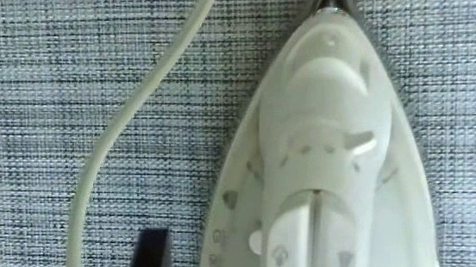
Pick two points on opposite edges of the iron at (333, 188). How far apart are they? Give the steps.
True size ≈ 9.0 cm
Edges: (216, 188), (429, 188)
Apparent size = 429 - 216 = 213 px
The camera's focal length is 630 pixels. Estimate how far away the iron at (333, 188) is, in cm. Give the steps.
Distance = focal length * true size / apparent size = 630 * 9.0 / 213 = 26.6 cm
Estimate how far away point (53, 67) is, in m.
0.322
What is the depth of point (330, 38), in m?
0.251
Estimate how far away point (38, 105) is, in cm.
32.7
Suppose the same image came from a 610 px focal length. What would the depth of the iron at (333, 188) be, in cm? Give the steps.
Distance = focal length * true size / apparent size = 610 * 9.0 / 213 = 25.8 cm
